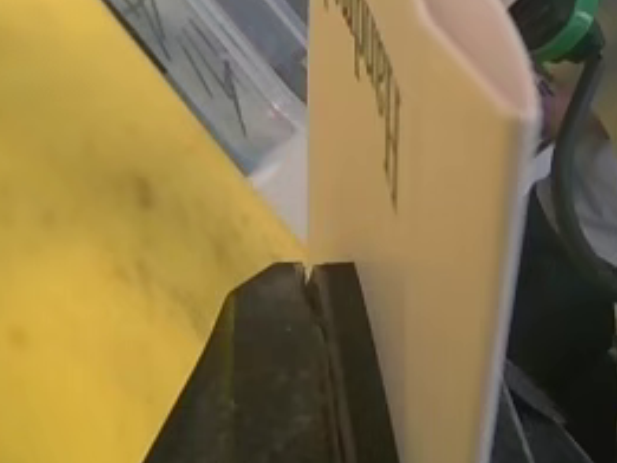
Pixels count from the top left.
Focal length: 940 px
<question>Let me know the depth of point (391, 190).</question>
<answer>6.6 centimetres.</answer>
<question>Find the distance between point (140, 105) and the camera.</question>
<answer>39.5 centimetres.</answer>
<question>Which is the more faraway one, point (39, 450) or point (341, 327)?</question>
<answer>Point (39, 450).</answer>
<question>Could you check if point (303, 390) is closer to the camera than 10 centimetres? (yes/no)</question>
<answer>Yes.</answer>
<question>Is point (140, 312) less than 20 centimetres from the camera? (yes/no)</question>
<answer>No.</answer>
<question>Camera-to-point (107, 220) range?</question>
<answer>31.4 centimetres.</answer>
